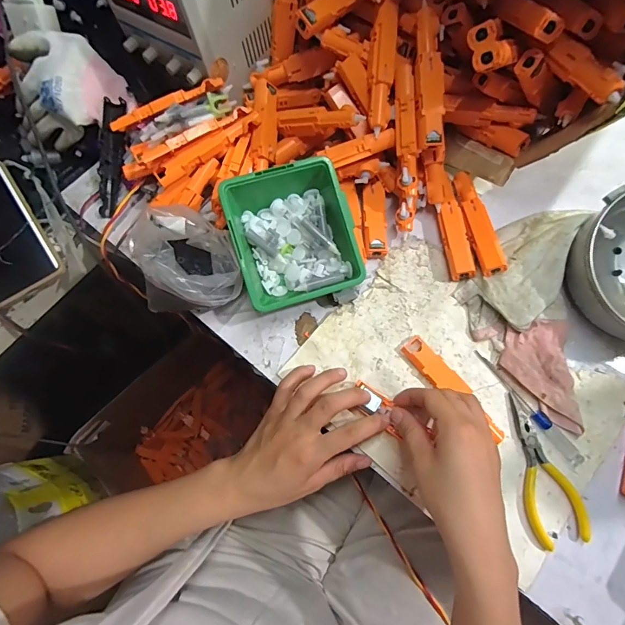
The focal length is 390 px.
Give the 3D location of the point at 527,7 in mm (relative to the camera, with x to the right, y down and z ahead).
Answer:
(176, -249, 311)

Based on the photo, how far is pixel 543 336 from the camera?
371mm

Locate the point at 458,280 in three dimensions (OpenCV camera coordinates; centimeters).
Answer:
(15.0, -3.3, 39.6)

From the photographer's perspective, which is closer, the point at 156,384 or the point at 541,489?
the point at 541,489

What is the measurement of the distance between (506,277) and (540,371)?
0.095m

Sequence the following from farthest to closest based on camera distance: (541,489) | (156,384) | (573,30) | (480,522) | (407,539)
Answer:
(156,384) > (407,539) > (541,489) > (573,30) > (480,522)

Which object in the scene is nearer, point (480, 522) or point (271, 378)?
point (480, 522)

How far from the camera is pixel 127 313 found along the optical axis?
103.4 cm

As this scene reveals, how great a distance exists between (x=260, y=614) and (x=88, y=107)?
51.2 centimetres

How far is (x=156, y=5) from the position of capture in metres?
0.345

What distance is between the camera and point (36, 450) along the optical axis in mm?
935

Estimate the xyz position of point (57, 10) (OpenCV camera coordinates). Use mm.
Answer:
(-266, -317, 409)

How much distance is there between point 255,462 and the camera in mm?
340

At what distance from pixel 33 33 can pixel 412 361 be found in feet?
1.612

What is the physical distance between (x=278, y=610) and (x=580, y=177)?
54.5 cm

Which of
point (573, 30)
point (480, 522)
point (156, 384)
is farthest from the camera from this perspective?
point (156, 384)

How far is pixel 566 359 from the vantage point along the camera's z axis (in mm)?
376

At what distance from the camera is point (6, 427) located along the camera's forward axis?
86.5cm

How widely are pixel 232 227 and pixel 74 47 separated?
0.252 m

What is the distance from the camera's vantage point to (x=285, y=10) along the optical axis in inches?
15.27

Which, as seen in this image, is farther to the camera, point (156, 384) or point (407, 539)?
point (156, 384)

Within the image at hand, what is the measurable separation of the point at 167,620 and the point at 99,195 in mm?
394

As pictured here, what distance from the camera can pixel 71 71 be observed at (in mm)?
389
